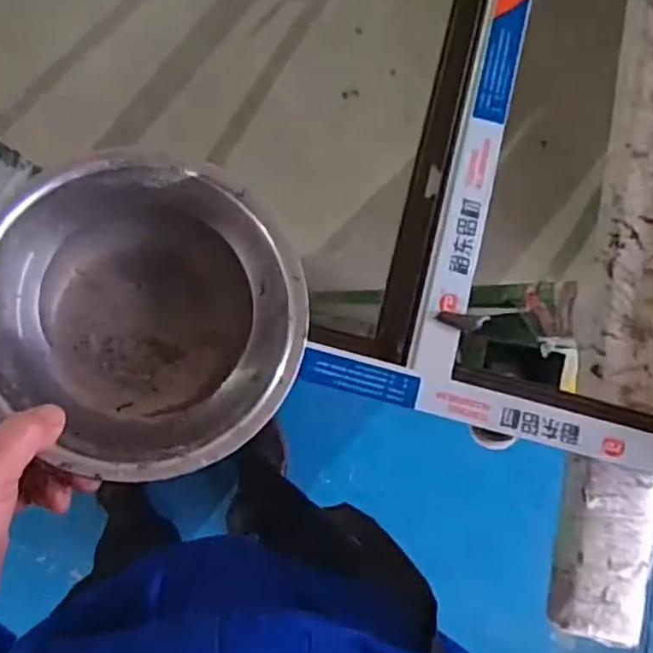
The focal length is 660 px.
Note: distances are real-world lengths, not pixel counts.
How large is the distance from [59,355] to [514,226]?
3.928 ft

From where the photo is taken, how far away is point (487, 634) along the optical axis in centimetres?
144.6

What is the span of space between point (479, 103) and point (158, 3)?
1334 mm

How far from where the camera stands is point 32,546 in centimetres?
125.7

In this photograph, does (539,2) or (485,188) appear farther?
(539,2)

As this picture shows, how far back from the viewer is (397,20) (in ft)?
4.69

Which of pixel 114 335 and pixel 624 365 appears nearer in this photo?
pixel 114 335

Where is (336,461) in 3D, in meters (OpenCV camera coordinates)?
(0.012, 0.267, 1.364)

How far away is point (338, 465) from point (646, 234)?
857 millimetres

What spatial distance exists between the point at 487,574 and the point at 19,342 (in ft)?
4.18

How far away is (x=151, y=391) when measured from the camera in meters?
0.43

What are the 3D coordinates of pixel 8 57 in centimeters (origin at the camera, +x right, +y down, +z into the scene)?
(-70.8, -60.1, 135.2)

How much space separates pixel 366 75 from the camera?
143.1 centimetres

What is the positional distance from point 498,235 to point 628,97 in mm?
801

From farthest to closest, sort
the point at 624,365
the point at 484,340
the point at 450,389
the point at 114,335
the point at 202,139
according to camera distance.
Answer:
the point at 202,139, the point at 484,340, the point at 624,365, the point at 450,389, the point at 114,335

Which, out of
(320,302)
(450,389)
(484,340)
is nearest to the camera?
(450,389)

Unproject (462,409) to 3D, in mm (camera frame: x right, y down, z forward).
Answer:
(100, 62, 532)

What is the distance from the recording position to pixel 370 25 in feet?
4.68

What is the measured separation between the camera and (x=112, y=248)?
438 millimetres

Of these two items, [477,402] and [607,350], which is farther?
[607,350]

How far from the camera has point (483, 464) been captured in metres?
1.43

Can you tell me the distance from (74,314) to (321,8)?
1.20 metres

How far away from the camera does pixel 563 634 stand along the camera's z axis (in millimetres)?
611
